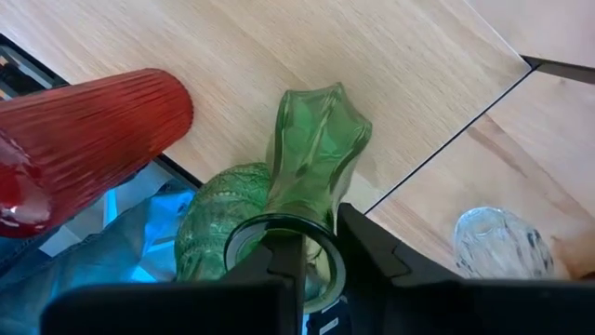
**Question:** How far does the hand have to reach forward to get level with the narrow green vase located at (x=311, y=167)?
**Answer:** 1.4 cm

